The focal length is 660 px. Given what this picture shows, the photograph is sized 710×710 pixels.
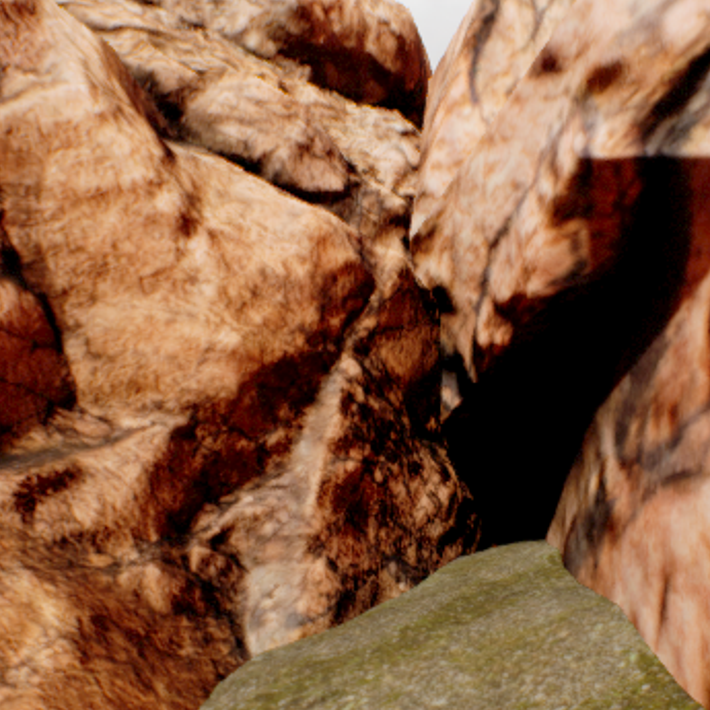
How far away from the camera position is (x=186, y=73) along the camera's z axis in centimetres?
1003

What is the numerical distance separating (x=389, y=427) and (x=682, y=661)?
553 centimetres

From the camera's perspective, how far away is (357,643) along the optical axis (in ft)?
24.5

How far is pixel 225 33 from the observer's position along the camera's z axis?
1244cm

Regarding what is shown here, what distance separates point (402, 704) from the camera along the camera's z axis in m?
5.70

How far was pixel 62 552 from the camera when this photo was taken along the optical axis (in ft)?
22.7

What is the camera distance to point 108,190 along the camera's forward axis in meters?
7.81

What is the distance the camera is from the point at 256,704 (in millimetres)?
6518

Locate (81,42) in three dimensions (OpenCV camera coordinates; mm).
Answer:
(-2737, -3128, 8129)

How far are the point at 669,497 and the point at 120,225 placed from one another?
632cm

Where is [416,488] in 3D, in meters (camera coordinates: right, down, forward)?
(0.99, 2.12, 10.12)

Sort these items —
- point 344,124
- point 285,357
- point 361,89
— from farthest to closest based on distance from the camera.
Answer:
point 361,89
point 344,124
point 285,357

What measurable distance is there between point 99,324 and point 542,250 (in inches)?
194

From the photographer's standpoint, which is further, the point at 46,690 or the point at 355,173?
the point at 355,173

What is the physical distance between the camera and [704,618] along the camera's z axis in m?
4.55

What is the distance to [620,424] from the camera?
735 cm

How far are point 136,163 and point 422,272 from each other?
4352 mm

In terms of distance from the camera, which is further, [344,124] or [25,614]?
[344,124]

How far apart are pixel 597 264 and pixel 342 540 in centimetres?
481

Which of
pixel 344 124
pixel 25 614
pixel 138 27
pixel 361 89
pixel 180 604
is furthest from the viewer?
pixel 361 89

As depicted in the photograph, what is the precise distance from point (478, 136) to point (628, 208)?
154 inches

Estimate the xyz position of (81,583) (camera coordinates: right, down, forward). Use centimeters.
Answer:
(-271, 234, 682)

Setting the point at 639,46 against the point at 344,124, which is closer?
the point at 639,46
